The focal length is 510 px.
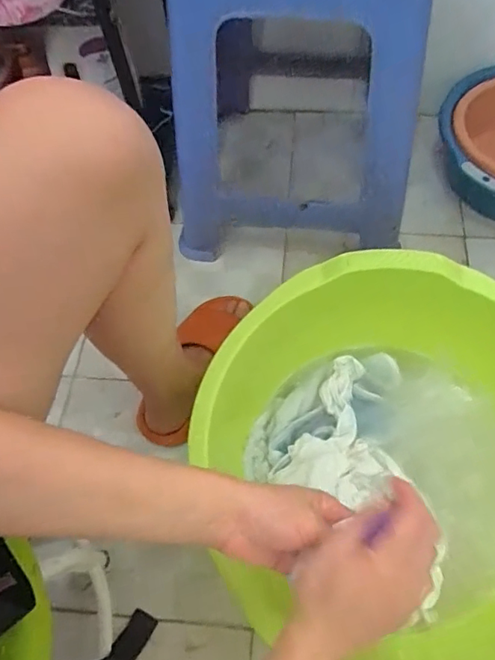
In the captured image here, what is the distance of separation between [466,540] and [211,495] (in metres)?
0.379

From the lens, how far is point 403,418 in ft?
2.178

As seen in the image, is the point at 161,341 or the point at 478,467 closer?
the point at 161,341

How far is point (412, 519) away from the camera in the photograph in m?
0.361

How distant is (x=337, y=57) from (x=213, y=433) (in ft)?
2.229

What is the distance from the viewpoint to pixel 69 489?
1.141 feet

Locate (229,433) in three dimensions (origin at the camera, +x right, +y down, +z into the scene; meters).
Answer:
(-0.022, 0.139, 0.690)

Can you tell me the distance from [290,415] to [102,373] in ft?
0.945

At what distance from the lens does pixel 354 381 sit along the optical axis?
693mm

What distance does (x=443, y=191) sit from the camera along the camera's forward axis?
947mm

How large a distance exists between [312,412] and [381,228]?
11.71 inches

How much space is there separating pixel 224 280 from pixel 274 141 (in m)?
0.337

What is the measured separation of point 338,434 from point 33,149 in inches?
19.08

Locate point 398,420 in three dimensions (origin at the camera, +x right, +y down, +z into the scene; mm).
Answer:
(199, 118, 665)

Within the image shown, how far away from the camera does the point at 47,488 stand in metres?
0.344

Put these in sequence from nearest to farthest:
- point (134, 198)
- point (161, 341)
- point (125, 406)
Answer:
point (134, 198), point (161, 341), point (125, 406)

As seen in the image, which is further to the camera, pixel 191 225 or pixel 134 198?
pixel 191 225

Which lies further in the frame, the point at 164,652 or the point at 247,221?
the point at 247,221

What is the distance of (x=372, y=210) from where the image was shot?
0.724 m

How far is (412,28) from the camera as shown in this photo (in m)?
0.541

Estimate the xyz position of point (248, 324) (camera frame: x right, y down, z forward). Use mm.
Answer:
(3, -7, 585)

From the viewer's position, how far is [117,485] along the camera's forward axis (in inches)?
13.94

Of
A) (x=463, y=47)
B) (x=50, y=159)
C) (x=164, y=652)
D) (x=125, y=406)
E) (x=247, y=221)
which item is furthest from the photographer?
(x=463, y=47)
